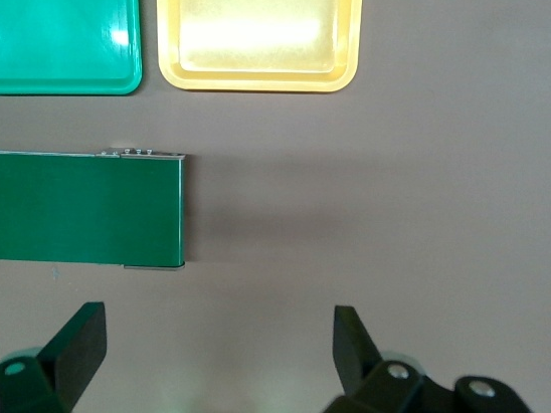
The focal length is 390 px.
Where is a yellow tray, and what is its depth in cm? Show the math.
Pixel: (258, 6)
Endpoints: (158, 11), (360, 11)
Apparent size = 360 - 158 = 202 px
True size ≈ 26.5 cm
Depth = focal length * true size / apparent size = 390 * 26.5 / 202 = 51.2 cm
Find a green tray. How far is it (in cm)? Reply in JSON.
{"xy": [43, 8], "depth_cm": 52.7}
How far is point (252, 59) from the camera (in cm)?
54.1
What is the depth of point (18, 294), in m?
0.62
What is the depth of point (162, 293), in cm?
61.5
